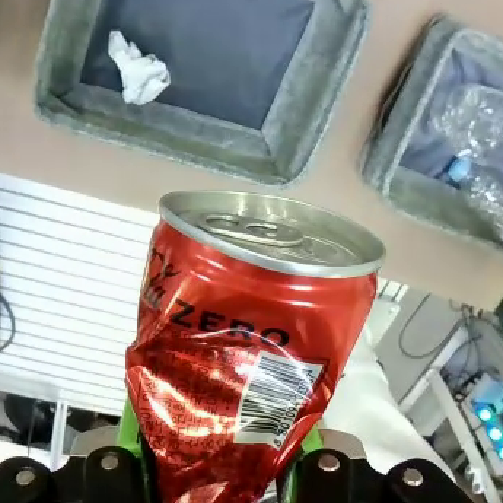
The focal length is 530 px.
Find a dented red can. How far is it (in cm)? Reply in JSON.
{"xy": [235, 378], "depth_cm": 10.9}
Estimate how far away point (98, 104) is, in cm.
54.0
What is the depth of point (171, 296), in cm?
11.1
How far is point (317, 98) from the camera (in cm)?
51.2
